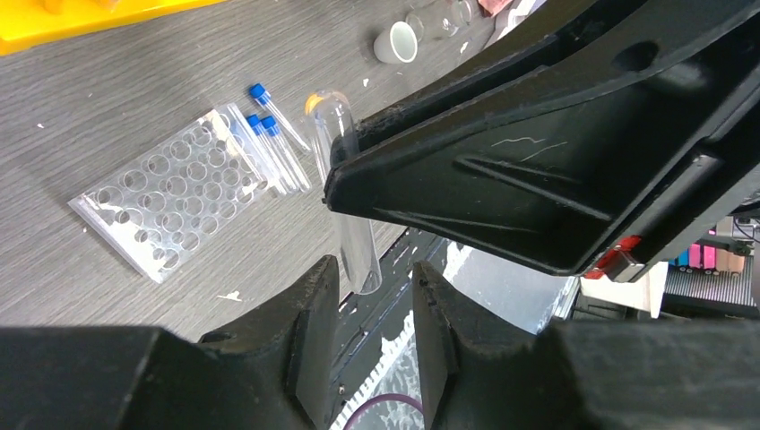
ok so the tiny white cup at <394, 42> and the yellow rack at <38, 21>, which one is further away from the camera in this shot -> the tiny white cup
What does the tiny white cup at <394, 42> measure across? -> 52 mm
